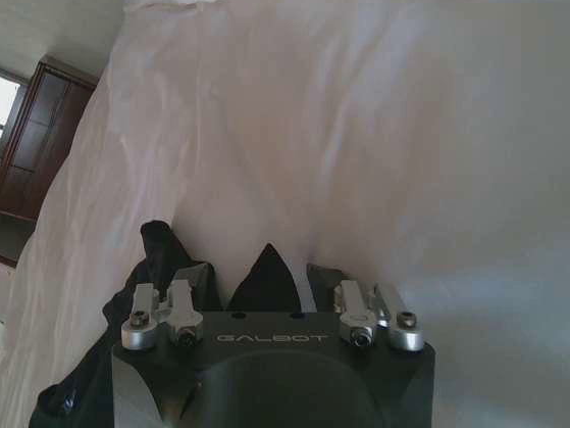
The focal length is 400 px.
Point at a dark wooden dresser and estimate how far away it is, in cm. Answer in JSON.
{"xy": [58, 93], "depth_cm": 269.0}
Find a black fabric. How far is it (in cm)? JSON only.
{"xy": [76, 402], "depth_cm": 40.4}
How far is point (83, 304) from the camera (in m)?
0.510
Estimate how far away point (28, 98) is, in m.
2.638
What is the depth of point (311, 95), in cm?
23.0
